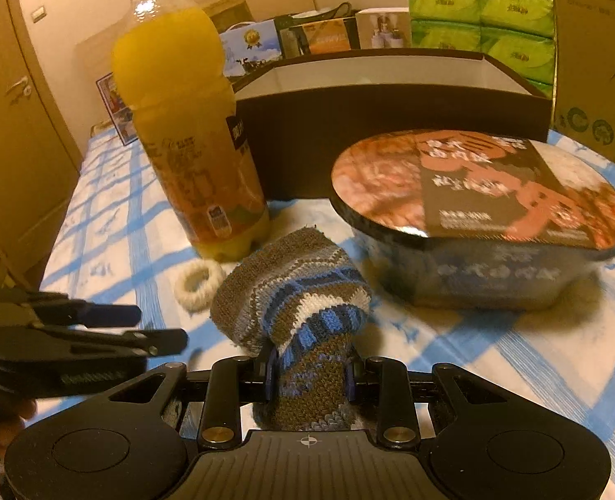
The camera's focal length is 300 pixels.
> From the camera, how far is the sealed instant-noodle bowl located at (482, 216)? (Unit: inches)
About 5.4 inches.
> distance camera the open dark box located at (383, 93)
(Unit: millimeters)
About 224 millimeters.
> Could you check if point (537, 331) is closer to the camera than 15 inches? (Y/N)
Y.
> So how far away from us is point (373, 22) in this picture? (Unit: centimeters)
About 49.9 centimeters.
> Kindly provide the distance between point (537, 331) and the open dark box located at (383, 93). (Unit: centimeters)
About 21.5 centimeters.
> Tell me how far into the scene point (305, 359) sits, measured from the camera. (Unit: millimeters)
About 107 millimeters.
